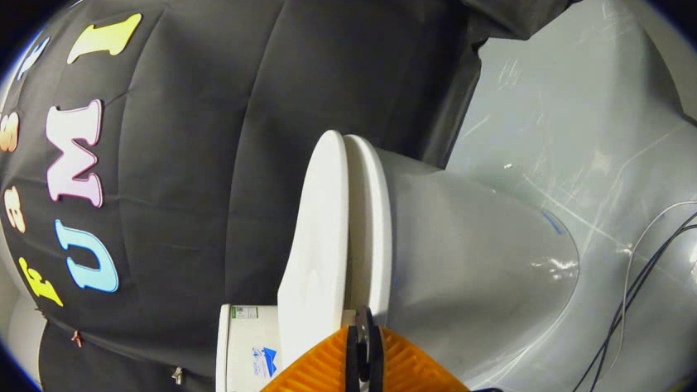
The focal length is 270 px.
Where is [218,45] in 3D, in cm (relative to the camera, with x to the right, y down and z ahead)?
(-39.7, -53.0, 60.2)

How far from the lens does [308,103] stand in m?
0.759

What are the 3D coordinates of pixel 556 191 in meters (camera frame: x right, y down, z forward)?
(0.347, -0.017, 0.347)

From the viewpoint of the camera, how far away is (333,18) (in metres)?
0.669

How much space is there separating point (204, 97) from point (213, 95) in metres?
0.027

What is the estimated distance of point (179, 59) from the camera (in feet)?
1.889

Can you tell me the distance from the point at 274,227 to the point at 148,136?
55.2 cm

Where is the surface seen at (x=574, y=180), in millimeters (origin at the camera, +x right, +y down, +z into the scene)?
(362, -38, 313)

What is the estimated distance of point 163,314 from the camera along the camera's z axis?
78.1cm

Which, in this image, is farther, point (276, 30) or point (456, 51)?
point (456, 51)

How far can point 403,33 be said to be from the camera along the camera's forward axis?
2.465 ft

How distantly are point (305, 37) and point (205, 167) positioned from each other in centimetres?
54.7

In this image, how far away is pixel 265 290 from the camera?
0.903 meters

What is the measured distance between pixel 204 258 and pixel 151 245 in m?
0.212

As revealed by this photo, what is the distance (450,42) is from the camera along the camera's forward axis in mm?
808

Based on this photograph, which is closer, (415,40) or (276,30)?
(276,30)

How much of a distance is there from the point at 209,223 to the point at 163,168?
0.260 meters

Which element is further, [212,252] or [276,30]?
[212,252]

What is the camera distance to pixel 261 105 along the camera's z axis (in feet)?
2.359

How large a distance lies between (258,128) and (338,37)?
417 millimetres

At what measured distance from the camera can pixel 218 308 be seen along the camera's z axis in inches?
33.87
